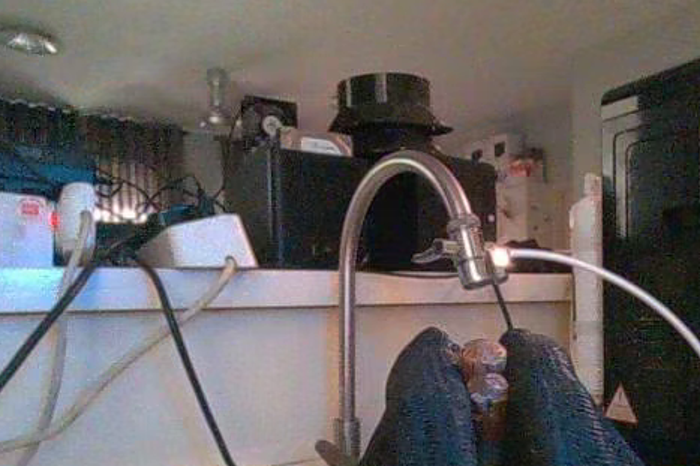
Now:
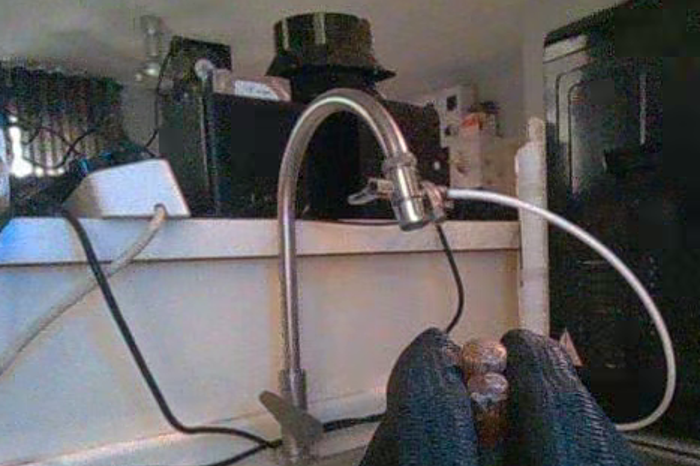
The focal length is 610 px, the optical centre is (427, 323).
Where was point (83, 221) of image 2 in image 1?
[159, 271]
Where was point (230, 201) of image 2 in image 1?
[292, 252]
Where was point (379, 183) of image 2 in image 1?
[445, 244]
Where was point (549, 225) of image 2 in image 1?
[604, 281]
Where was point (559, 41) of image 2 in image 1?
[616, 101]
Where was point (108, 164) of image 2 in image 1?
[184, 218]
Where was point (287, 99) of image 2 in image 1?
[349, 155]
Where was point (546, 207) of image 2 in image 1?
[602, 264]
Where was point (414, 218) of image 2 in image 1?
[476, 277]
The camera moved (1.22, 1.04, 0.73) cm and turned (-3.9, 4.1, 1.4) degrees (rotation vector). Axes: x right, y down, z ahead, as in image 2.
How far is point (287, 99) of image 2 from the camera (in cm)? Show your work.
Same point in image 1: (349, 155)
Lens distortion: small
Corrected for the turn = (349, 155) rotated by (3.9, -4.1, -1.4) degrees = (297, 110)
Parallax in y = 110 - 99 = 11 px
Pixels from centre = 110 - 323 = -213 px
Depth = (focal length · move down - pixels from centre · move ahead) / parallax = (610 · 1.04 - (-213) · 0.73) / 11 = (634.4 - (-155.49)) / 11 = 789.89 / 11 = 71.8 cm
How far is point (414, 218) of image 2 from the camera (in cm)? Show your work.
Same point in image 1: (476, 277)
Lens distortion: small
Corrected for the turn = (476, 277) rotated by (3.9, -4.1, -1.4) degrees = (431, 235)
Parallax in x = 431 - 414 = 17 px
Pixels from centre = 431 - 427 = 4 px
Depth = (focal length · move right - pixels from centre · move ahead) / parallax = (610 · 1.22 - 4 · 0.73) / 17 = (744.2 - 2.92) / 17 = 741.28 / 17 = 43.6 cm
